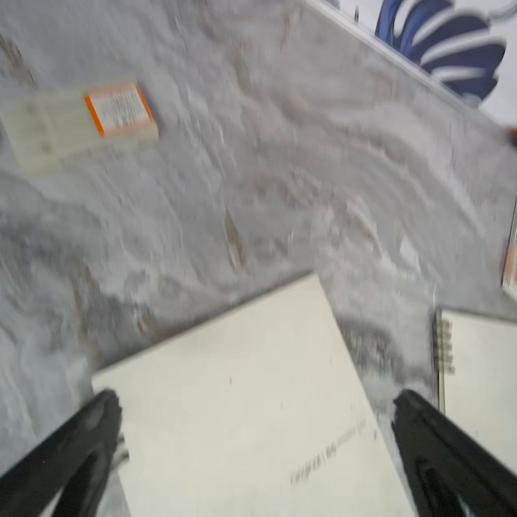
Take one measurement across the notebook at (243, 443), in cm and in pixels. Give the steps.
True size ≈ 19.0 cm
Endpoints: (124, 493), (364, 394)
Size in the image = √((364 - 124)² + (493 - 394)²) = 260 px
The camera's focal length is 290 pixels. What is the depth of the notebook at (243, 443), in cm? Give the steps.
Depth = focal length × true size / size in the image = 290 × 19.0 / 260 = 21.2 cm
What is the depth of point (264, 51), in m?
0.310
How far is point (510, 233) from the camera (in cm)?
36.3
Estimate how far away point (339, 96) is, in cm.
33.0
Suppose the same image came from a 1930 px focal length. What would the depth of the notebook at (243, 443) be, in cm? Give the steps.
Depth = focal length × true size / size in the image = 1930 × 19.0 / 260 = 141.0 cm
